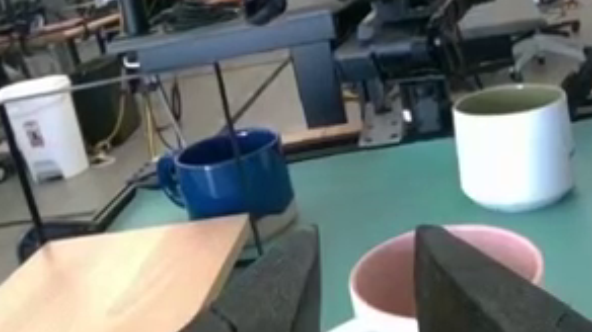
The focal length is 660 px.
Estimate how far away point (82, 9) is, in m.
5.029
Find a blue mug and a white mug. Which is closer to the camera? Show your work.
Blue mug: at (217, 191), depth ≈ 60.1 cm
White mug: at (511, 118), depth ≈ 53.8 cm
Comparison: 53.8 < 60.1
Answer: white mug
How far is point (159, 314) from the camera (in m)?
0.427
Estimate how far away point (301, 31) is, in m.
1.186
